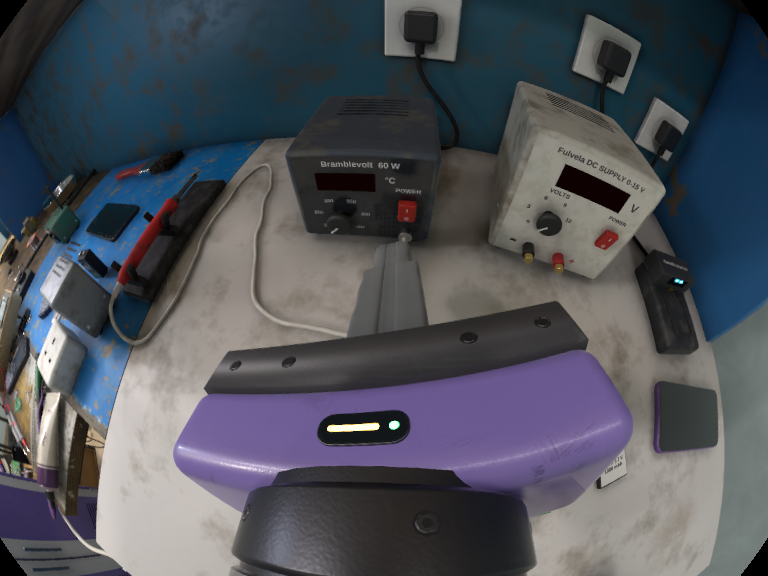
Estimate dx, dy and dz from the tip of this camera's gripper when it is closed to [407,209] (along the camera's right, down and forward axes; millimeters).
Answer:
(10, -41, 21)

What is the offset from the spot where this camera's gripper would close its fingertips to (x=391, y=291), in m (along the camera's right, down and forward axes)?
(-0.004, 0.021, -0.063)

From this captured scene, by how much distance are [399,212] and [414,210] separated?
12 mm

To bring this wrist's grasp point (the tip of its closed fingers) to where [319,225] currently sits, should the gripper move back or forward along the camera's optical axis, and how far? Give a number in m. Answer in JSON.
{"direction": "forward", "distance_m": 0.054}

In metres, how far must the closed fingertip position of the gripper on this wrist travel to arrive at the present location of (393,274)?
0.050

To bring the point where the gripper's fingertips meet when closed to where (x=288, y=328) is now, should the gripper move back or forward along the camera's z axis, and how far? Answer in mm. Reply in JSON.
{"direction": "forward", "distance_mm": 22}

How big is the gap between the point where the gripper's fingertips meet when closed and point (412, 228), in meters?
0.060

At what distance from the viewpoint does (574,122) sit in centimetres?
15.6

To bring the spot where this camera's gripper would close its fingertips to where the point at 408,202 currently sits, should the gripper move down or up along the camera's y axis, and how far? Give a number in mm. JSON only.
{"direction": "up", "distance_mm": 46}

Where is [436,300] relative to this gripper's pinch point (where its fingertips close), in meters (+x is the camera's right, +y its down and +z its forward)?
(0.035, 0.029, 0.035)

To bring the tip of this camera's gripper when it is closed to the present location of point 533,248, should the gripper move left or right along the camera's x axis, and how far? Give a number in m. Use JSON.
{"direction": "right", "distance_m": 0.124}

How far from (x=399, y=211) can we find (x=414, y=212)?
12mm

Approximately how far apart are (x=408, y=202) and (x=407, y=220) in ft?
0.064

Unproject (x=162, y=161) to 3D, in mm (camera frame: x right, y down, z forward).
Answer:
(-401, -229, 349)

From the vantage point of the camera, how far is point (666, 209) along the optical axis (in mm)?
273

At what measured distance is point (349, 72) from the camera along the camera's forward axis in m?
0.276

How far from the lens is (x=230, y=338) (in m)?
0.200

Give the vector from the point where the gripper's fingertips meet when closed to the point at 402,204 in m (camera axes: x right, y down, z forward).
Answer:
(0.006, -0.044, 0.018)

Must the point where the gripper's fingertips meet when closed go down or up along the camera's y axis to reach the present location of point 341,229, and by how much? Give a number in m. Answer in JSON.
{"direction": "up", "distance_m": 0.029}

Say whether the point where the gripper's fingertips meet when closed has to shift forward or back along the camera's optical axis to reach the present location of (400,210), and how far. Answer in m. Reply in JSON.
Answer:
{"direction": "forward", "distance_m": 0.023}
